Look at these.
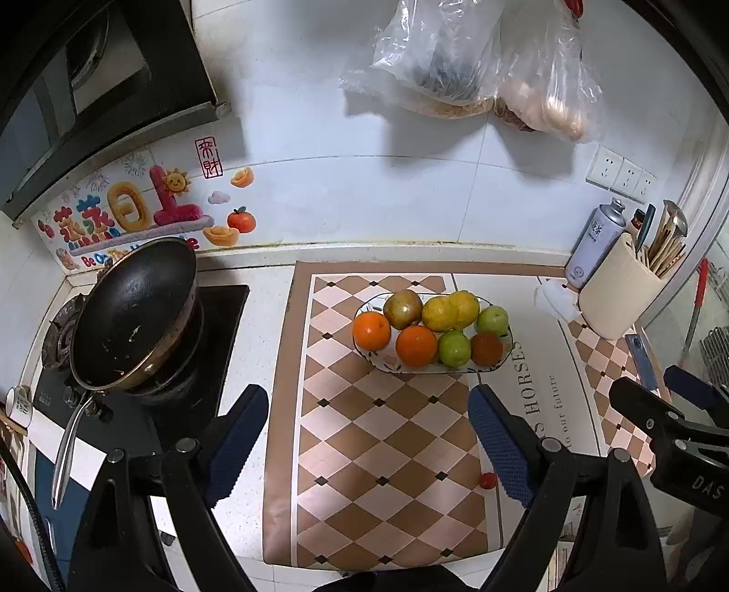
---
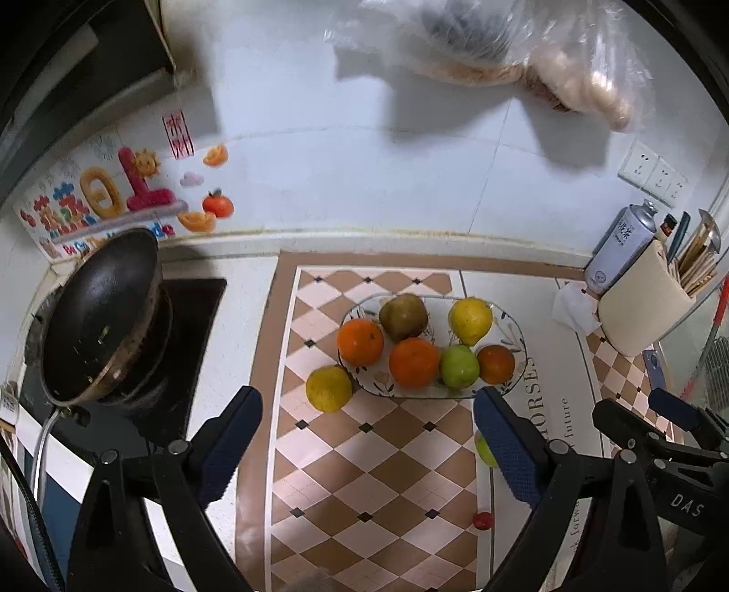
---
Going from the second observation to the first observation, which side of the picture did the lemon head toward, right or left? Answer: Right
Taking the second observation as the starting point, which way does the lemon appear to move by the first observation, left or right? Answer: Right
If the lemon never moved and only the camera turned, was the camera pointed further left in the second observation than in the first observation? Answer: No
